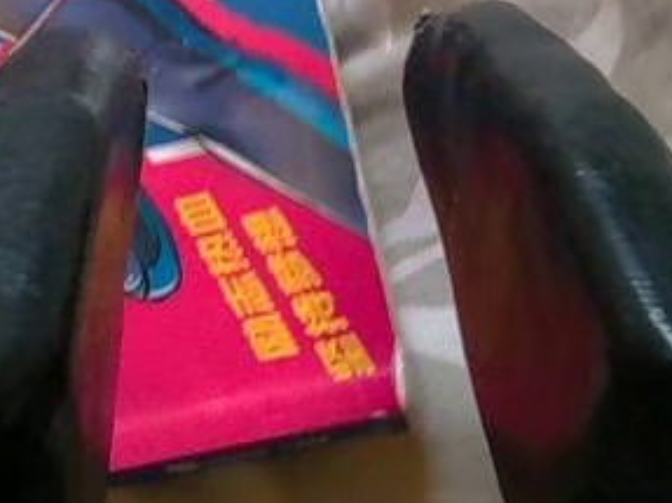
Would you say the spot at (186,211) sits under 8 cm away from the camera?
no
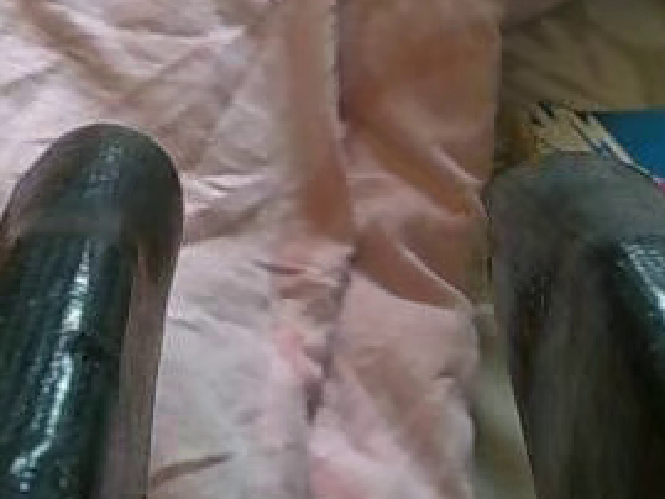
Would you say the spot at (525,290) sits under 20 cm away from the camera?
yes
